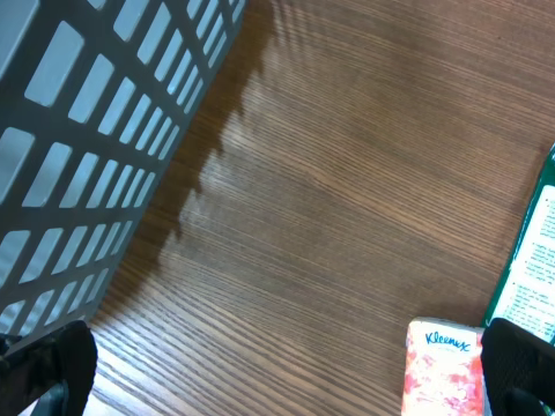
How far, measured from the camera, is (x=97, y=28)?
0.454 ft

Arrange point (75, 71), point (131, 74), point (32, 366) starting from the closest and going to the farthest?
point (32, 366), point (75, 71), point (131, 74)

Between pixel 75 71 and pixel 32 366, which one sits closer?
pixel 32 366

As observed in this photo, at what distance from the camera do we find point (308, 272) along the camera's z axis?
299 millimetres

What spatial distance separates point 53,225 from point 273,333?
0.182m

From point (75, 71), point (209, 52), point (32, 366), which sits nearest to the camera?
point (32, 366)

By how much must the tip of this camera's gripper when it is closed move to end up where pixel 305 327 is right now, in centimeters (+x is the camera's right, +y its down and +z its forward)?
(2.0, 6.1, 20.2)

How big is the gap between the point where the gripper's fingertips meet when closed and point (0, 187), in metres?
0.114

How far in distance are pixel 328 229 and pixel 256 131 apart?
0.100 meters

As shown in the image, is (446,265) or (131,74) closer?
(131,74)

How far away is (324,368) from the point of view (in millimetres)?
294

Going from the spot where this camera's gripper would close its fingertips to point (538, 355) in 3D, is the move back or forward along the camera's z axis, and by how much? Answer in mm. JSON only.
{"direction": "back", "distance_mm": 25}

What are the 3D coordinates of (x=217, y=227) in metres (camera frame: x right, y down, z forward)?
(-0.048, 0.016, 0.308)

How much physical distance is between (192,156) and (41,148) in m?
0.172

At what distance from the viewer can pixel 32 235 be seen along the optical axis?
0.550 ft

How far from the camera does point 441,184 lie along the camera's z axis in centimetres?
29.4

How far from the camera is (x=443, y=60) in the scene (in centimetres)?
30.0

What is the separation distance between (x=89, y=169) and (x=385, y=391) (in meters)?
0.261

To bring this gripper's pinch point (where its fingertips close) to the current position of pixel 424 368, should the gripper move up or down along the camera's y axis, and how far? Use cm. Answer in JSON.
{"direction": "down", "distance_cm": 8.0}

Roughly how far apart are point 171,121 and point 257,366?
198 mm

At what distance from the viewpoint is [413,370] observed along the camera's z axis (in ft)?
0.873

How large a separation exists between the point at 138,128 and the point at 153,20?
0.063 meters

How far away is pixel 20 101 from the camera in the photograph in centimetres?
12.1

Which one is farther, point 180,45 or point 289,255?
point 289,255

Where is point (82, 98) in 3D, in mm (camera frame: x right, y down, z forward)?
(-77, -44, 152)

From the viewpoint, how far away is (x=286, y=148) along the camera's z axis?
30.7 cm

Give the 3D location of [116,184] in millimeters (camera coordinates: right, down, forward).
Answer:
(-95, -14, 224)
